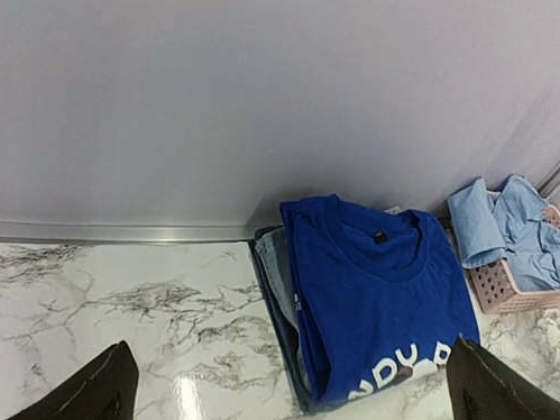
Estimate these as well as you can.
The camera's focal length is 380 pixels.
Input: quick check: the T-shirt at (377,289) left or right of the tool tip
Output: right
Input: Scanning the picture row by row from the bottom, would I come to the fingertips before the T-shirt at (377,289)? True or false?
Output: True.
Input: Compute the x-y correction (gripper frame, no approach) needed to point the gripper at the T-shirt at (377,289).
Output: Right by 3.7 in, down by 7.3 in.
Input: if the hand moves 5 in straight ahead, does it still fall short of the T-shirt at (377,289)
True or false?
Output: True.
